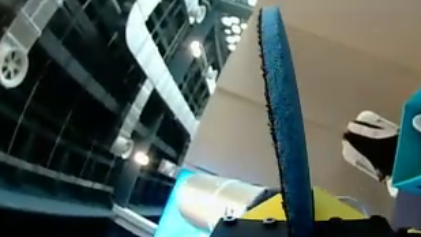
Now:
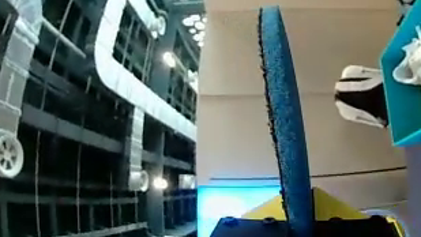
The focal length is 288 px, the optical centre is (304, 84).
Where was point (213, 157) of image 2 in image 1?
[207, 149]
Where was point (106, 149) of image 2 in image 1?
[105, 105]
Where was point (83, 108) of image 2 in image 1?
[99, 58]
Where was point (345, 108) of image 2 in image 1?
[349, 149]
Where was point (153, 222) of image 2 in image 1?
[119, 191]
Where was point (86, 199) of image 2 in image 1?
[66, 141]
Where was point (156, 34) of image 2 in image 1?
[192, 20]
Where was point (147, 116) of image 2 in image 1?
[155, 92]
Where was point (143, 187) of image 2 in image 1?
[124, 155]
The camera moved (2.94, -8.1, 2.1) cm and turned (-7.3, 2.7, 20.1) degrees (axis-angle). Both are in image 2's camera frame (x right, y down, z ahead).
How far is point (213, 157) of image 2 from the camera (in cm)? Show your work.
Match in image 1: (207, 149)
Lens distortion: too large to triangulate
Depth ≈ 205.7 cm
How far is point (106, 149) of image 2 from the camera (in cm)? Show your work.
Match in image 1: (105, 105)
Lens distortion: too large to triangulate
Depth ≈ 467.2 cm
